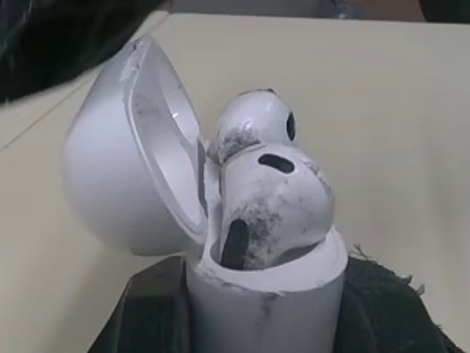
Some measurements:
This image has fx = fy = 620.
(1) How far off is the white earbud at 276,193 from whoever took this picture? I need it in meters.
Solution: 0.076 m
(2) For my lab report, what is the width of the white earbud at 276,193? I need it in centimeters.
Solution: 1.4 cm
